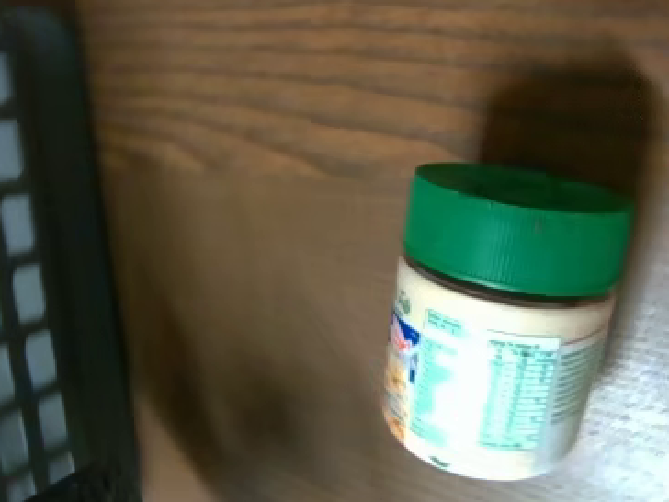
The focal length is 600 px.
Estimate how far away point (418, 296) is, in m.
0.166
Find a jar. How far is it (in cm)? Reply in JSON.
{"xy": [515, 232], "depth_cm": 14.8}
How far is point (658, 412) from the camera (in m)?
0.206
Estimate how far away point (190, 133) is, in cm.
29.1
